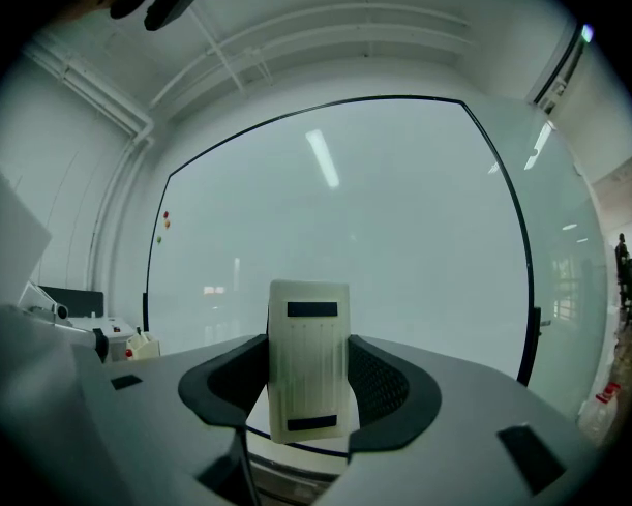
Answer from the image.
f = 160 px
[request] Tell me the distance from the viewpoint to the whiteboard at [397, 220]. Measure in m.
[reply] 0.255
[request] Which lies at the greater depth: the point at [192, 285] or the eraser at [307, 344]?
[reply] point at [192, 285]
[request] If you measured straight from the whiteboard at [397, 220] to the point at [275, 388] with a ruler, what would you get (m)?
[reply] 0.284
[request] Check which of the point at [243, 311] and the point at [431, 184] is farther from the camera.
[reply] point at [243, 311]
